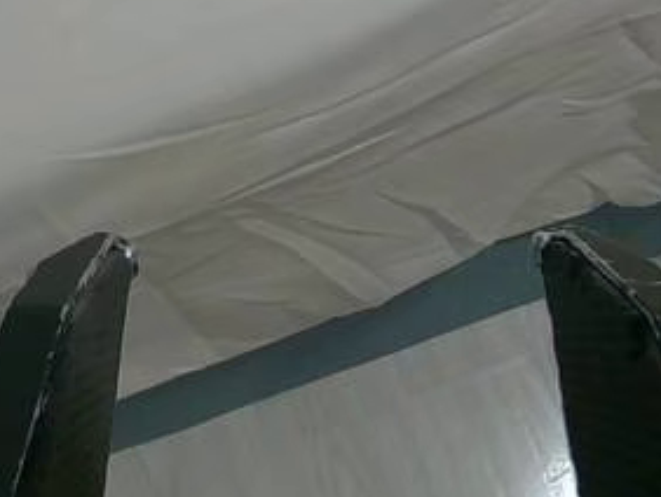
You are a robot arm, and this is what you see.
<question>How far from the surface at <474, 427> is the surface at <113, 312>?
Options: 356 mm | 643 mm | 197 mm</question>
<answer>643 mm</answer>
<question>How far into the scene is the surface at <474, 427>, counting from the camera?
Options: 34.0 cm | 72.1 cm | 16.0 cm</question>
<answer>72.1 cm</answer>
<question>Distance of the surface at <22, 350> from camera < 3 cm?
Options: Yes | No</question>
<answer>No</answer>
